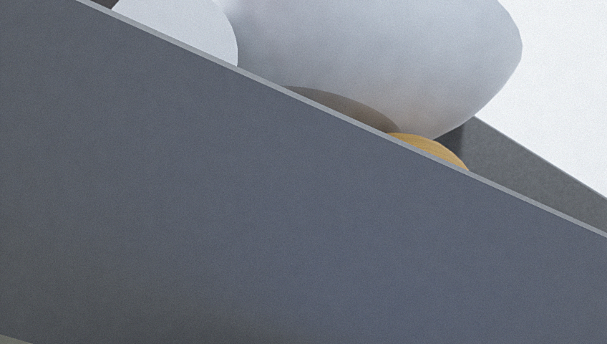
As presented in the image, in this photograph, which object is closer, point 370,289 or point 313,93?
point 370,289

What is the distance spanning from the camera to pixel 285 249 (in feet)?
0.656

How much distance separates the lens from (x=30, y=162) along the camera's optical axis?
0.179m

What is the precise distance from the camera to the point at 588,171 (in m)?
3.146

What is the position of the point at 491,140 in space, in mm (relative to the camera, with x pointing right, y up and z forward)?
(98, 17, 447)

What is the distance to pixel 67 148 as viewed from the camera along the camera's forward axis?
0.589ft

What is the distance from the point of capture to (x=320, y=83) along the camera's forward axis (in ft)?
0.988

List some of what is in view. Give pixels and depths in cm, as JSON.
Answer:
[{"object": "bowl", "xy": [382, 56], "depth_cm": 29.1}]

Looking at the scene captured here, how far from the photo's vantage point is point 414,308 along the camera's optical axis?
0.214m

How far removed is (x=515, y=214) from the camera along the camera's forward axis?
21.2cm

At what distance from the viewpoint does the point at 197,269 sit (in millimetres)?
196

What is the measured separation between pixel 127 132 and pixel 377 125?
0.155 metres

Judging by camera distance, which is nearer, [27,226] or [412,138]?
[27,226]

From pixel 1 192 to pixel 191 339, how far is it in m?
0.056

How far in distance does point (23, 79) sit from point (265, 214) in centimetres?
6.0

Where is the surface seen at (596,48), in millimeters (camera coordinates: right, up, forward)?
(1045, 440, 3040)

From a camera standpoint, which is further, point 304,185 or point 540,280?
point 540,280

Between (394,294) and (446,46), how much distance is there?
0.113 metres
